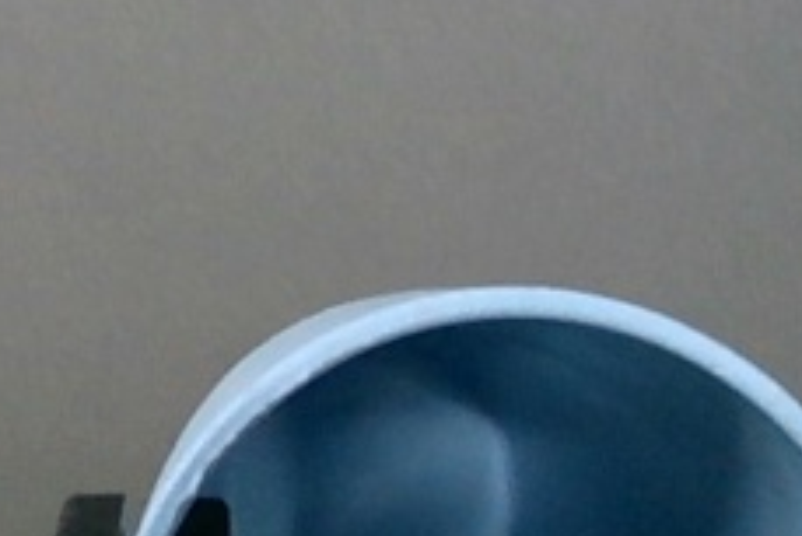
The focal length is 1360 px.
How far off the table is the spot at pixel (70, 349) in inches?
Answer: 0.0 in
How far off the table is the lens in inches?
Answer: 9.5 in
